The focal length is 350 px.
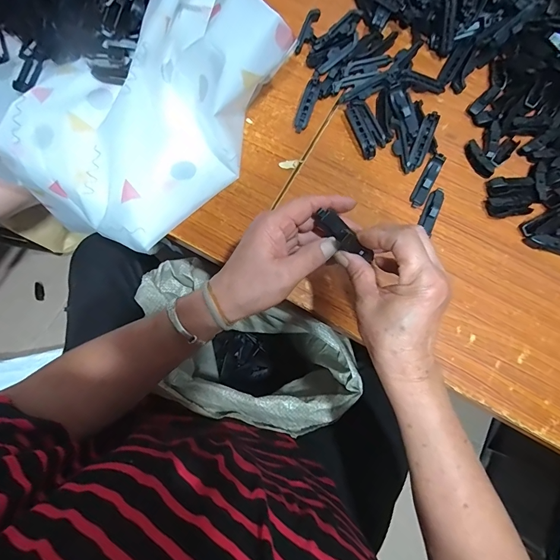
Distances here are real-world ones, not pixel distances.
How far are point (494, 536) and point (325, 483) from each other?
0.154 meters

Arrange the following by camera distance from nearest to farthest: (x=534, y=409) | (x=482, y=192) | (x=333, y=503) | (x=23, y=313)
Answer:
(x=333, y=503)
(x=534, y=409)
(x=482, y=192)
(x=23, y=313)

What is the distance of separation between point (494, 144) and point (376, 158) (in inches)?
5.87

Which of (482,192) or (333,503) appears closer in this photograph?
(333,503)

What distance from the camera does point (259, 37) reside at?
1.113 feet

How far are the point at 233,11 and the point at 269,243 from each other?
24.4 centimetres

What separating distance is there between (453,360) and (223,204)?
12.93 inches

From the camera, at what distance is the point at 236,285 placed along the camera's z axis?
28.7 cm

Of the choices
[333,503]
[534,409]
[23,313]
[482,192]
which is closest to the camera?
[333,503]

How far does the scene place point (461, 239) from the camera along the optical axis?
0.425 meters

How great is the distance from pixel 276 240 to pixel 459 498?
245 mm

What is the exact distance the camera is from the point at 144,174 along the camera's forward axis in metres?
0.424

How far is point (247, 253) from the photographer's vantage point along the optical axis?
0.954ft

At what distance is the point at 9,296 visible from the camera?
0.970m

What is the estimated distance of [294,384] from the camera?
55.5 centimetres

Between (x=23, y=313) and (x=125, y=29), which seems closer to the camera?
(x=125, y=29)

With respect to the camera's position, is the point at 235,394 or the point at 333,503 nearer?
the point at 333,503

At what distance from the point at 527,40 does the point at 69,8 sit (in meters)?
0.586

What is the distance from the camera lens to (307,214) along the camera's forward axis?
30.1cm

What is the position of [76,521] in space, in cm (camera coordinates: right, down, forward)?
(-11.8, 14.0, 20.1)

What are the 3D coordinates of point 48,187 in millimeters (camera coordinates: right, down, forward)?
(-300, -121, 450)

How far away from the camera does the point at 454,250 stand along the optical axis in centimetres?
42.3

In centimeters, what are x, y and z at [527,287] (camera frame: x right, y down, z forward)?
(29.5, 0.9, 41.2)
